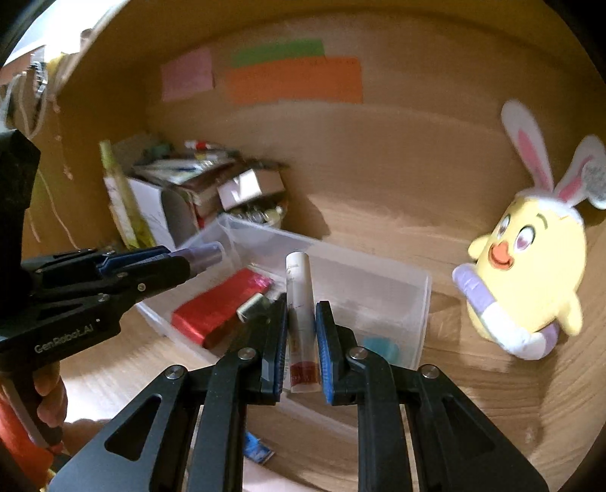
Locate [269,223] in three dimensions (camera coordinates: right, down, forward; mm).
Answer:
(-39, -39, 319)

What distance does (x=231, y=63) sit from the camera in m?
0.261

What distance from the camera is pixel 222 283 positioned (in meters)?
0.292

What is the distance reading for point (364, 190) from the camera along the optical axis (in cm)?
31.1

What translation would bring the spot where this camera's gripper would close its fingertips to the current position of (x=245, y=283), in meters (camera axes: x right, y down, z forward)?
(-0.068, 0.003, 0.161)

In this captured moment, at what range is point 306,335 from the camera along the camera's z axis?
110 millimetres

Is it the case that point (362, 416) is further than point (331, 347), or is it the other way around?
point (331, 347)

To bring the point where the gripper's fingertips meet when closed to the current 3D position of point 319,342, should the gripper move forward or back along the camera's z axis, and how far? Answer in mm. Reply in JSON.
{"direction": "back", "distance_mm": 33}

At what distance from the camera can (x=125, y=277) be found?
9.9 centimetres

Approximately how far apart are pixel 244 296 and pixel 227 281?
0.042 metres

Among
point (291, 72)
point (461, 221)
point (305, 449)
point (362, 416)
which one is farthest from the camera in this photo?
point (461, 221)

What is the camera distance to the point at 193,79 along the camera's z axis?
298mm

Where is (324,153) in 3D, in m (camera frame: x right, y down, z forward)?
(0.036, -0.137, 0.304)

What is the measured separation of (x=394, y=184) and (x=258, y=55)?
269 mm

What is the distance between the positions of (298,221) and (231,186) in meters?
0.128

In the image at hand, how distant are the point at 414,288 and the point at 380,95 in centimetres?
22.7

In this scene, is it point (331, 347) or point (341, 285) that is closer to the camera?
point (331, 347)

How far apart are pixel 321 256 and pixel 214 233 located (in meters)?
0.136

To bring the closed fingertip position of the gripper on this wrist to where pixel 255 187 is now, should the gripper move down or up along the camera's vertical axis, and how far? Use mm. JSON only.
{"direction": "up", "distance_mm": 122}

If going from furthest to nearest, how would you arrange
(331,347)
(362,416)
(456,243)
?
1. (456,243)
2. (331,347)
3. (362,416)

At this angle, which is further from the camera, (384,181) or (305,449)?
(384,181)

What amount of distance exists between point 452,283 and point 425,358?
0.134 m

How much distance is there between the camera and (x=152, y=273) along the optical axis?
0.396ft

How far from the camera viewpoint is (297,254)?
0.470ft

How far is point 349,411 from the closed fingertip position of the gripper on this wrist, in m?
0.123

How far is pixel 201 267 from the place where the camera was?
15.9cm

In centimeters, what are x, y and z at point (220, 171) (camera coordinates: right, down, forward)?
(-11.6, -12.0, 32.1)
